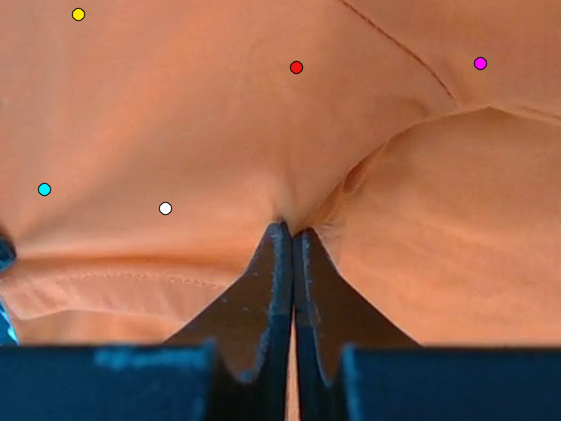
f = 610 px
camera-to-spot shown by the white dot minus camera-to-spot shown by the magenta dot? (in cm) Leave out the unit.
4.8
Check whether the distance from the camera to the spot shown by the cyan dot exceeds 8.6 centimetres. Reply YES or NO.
YES
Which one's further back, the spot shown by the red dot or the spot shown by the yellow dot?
spot shown by the yellow dot
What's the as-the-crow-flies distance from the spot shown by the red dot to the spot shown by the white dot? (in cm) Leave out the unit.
6.3
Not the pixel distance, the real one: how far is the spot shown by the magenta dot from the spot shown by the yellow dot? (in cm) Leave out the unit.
12.3
